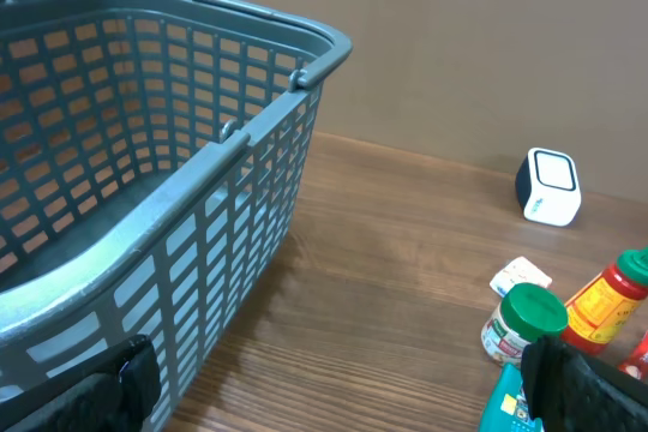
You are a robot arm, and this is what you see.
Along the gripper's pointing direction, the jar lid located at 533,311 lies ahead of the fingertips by 26.0 cm.
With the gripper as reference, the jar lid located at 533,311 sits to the right.
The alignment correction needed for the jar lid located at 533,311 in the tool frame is 20.1 cm to the right and 20.3 cm down.
